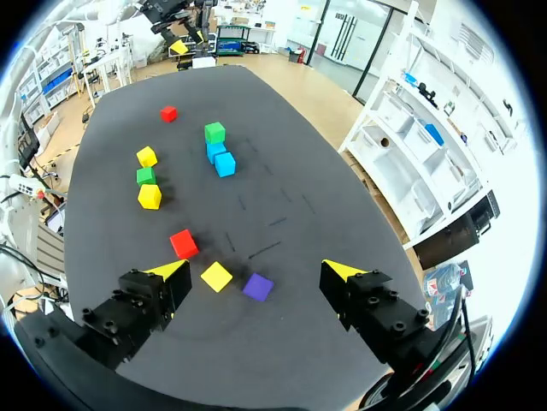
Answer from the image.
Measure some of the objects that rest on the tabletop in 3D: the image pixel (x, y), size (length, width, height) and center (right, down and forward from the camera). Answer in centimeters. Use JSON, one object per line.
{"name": "red cube", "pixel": [185, 247], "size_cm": [3.5, 3.1, 2.9], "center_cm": [-12.5, 6.1, 23.2]}

